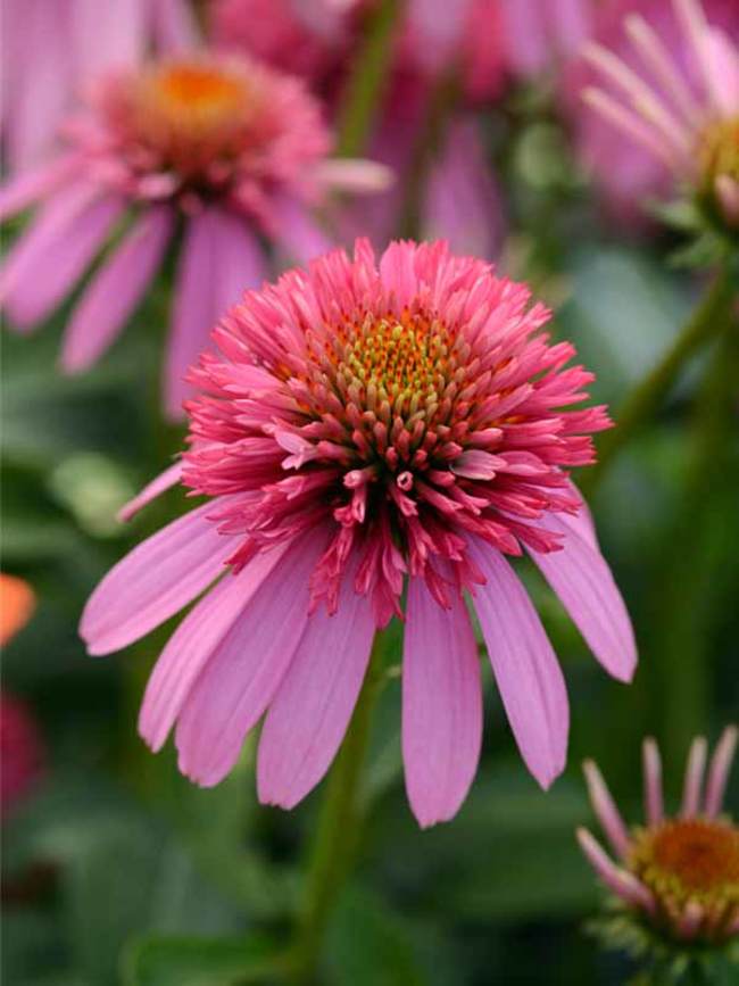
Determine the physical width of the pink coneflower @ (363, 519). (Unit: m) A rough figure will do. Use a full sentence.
A gripper closing on the pink coneflower @ (363, 519) needs an opening of about 0.07 m.
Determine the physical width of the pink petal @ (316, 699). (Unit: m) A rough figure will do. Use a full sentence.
A gripper closing on the pink petal @ (316, 699) needs an opening of about 0.01 m.
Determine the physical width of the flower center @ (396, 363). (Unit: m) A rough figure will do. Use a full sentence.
A gripper closing on the flower center @ (396, 363) needs an opening of about 0.02 m.
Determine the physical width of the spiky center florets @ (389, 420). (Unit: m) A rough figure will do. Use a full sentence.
A gripper closing on the spiky center florets @ (389, 420) needs an opening of about 0.05 m.
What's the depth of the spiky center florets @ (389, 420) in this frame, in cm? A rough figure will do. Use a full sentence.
Measured from the camera, the spiky center florets @ (389, 420) is 31 cm away.
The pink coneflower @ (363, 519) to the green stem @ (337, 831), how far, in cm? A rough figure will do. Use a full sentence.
The 3D distance between the pink coneflower @ (363, 519) and the green stem @ (337, 831) comes to 8 cm.
